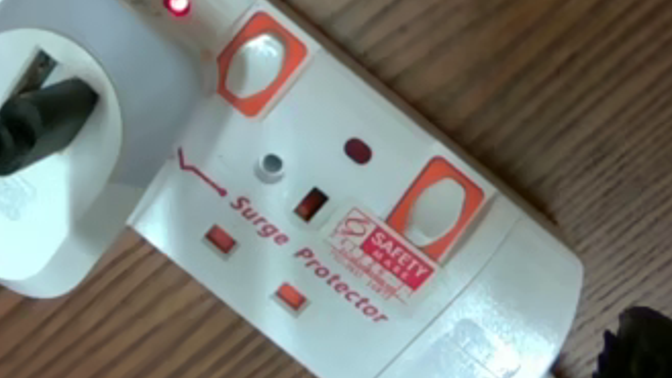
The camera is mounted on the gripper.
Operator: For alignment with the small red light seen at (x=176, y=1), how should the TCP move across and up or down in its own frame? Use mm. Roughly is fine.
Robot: Left: 27 mm / up: 27 mm
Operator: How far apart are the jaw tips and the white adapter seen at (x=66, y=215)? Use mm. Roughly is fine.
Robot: 57 mm
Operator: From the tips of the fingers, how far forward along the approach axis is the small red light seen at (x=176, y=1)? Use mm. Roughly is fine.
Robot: 77 mm
